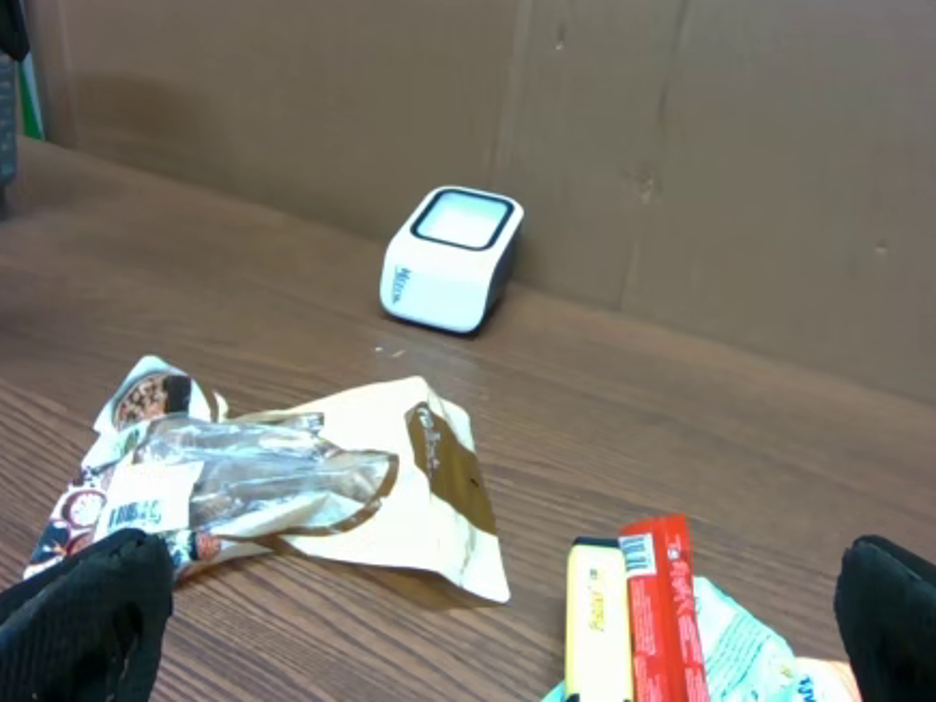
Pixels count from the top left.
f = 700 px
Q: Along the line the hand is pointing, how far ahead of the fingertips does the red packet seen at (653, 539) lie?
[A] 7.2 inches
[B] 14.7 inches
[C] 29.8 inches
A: A
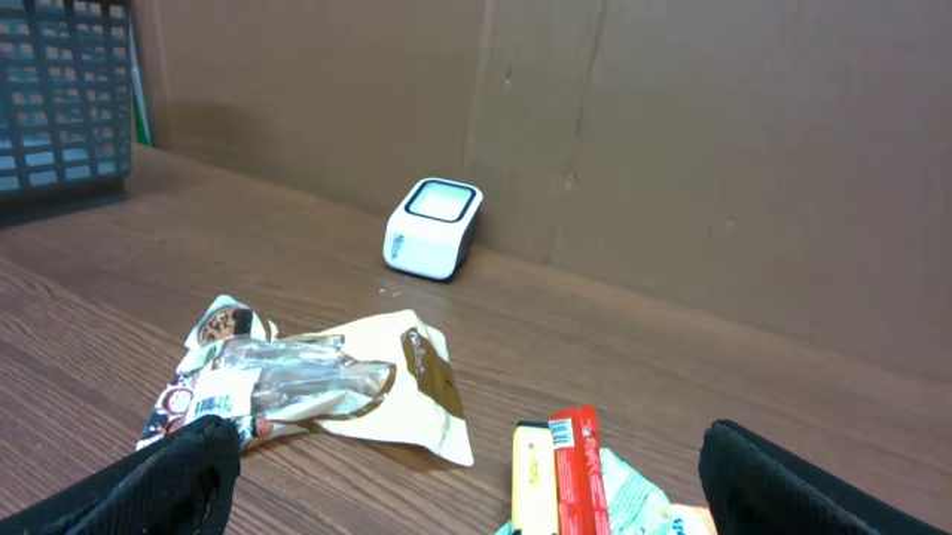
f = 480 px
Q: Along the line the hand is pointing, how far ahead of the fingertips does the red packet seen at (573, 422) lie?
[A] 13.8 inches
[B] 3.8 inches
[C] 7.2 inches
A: C
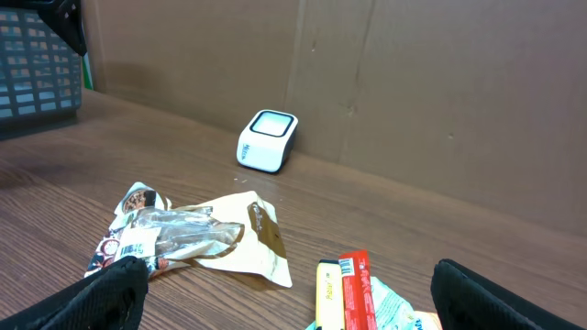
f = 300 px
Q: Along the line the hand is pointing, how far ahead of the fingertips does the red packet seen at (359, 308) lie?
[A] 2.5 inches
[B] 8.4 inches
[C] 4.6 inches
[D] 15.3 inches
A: C
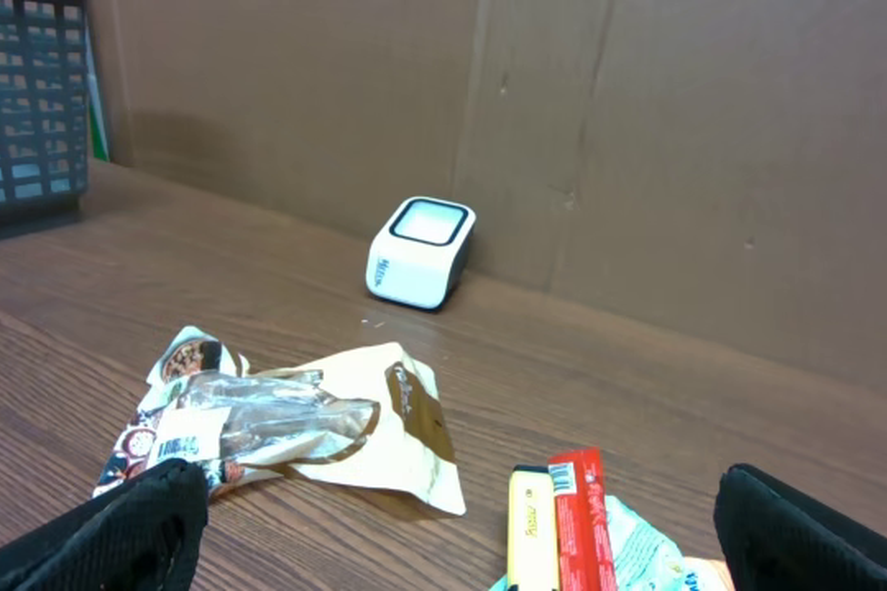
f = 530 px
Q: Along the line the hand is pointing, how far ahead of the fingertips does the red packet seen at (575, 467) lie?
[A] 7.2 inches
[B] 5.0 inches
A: A
